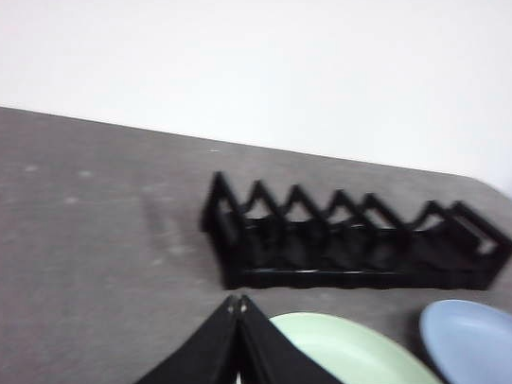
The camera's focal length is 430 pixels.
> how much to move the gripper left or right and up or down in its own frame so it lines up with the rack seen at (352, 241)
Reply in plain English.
The sideways and vertical offset from the gripper's axis to the rack seen at (352, 241) is 14.7 centimeters to the right and 14.3 centimeters down.
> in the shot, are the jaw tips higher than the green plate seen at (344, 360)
Yes.
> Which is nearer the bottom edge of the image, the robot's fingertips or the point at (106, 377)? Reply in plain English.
The point at (106, 377) is nearer the bottom of the image than the robot's fingertips.
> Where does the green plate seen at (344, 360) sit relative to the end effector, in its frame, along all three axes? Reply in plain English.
To touch the green plate, the robot must shift its gripper 9.7 centimeters to the right, 18.0 centimeters down and 20.4 centimeters forward.
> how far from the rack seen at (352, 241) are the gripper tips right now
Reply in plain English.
From the end effector fingertips to the rack it is 44.1 centimeters.
